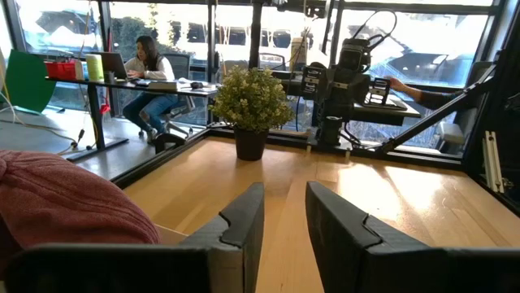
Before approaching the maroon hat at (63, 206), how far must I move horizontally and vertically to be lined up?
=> It needs 0.122 m left and 0.024 m down.
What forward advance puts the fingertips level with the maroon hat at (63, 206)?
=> Estimated 0.030 m.
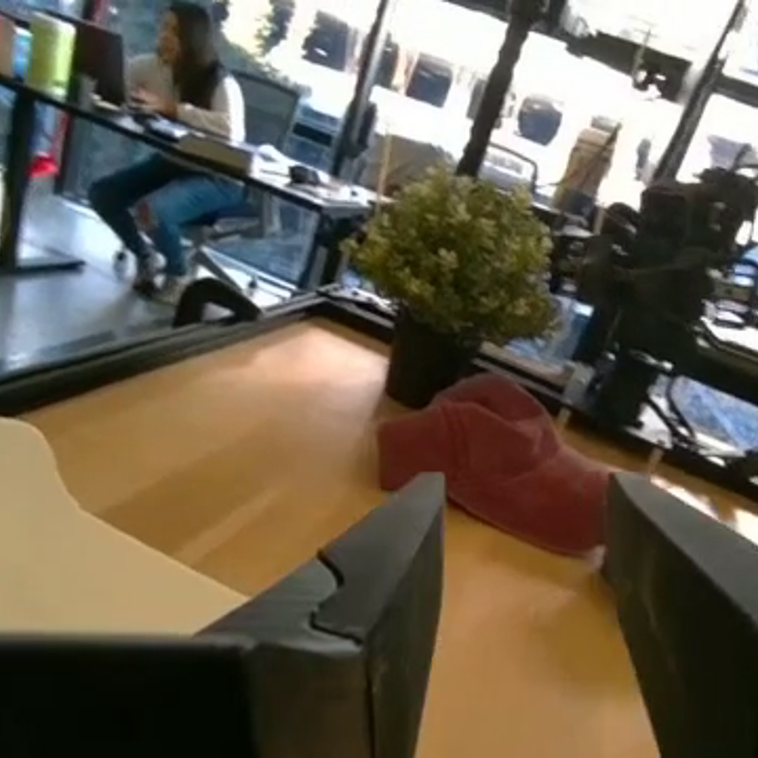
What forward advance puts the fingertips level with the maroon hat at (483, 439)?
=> Estimated 0.374 m.
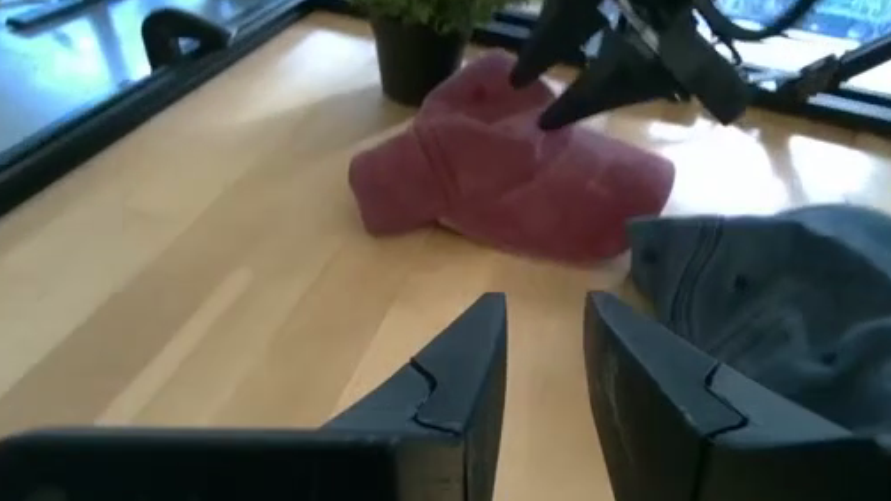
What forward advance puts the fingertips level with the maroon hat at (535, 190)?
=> Estimated 0.260 m.
